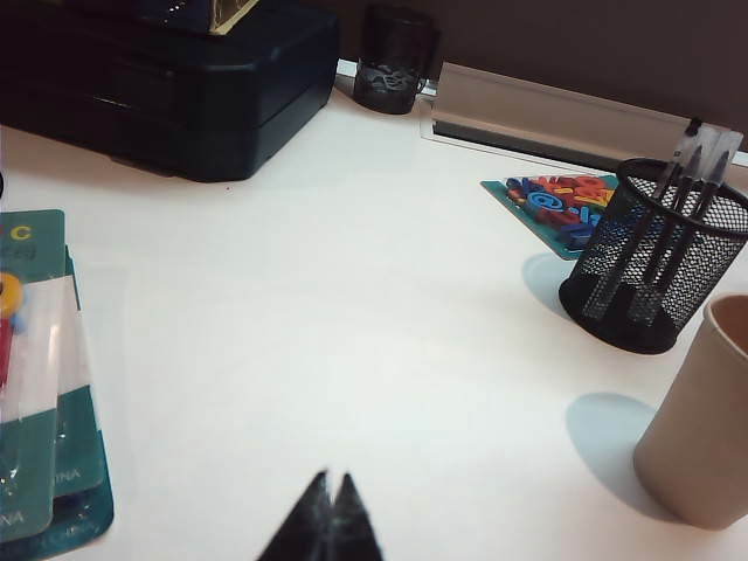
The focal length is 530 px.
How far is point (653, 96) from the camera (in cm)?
67.2
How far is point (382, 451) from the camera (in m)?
0.248
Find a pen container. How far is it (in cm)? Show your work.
Location: (650, 263)
Opposite edges: (613, 345), (691, 187)
Apparent size = √((691 − 613)² + (345 − 187)²) = 176 px
Real size ≈ 11.2 cm
Depth = focal length × real size / apparent size = 530 × 11.2 / 176 = 33.7 cm
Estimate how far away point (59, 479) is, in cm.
19.2
